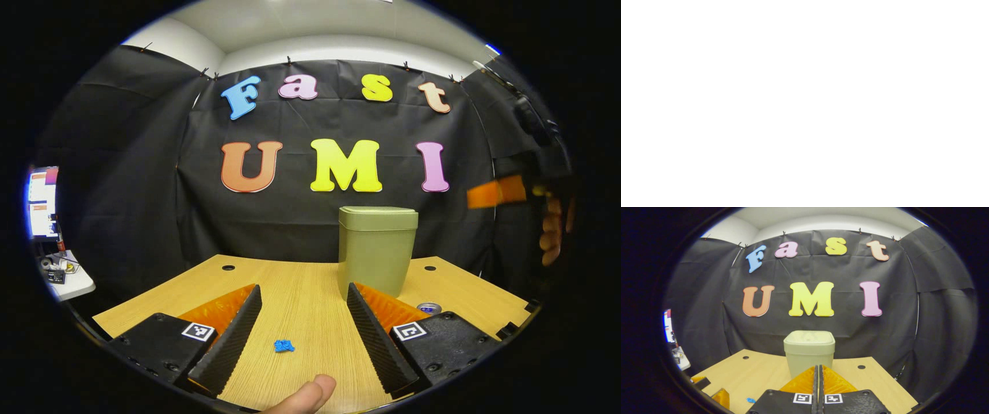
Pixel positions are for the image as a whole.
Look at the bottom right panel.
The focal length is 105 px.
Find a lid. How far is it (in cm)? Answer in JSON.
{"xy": [809, 338], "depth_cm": 42.1}
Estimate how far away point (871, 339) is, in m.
0.736
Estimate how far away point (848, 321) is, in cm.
74.5
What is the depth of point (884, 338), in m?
0.715
